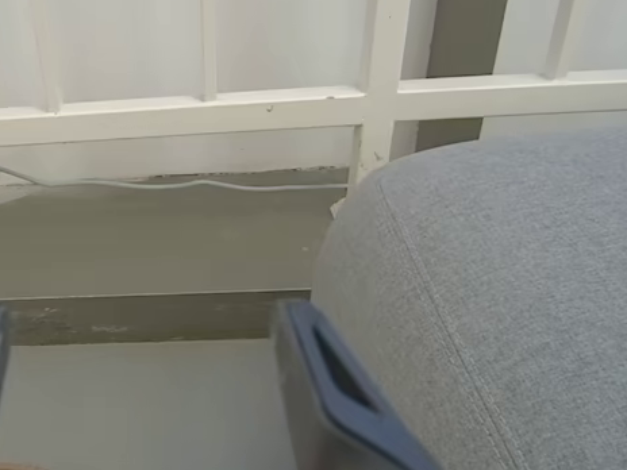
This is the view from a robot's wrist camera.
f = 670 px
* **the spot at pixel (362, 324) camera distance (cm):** 44.3
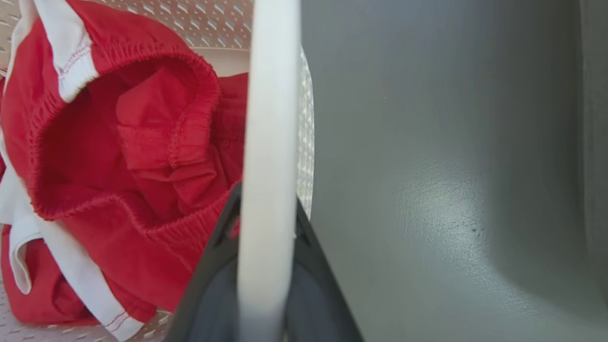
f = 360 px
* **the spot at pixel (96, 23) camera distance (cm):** 15.9
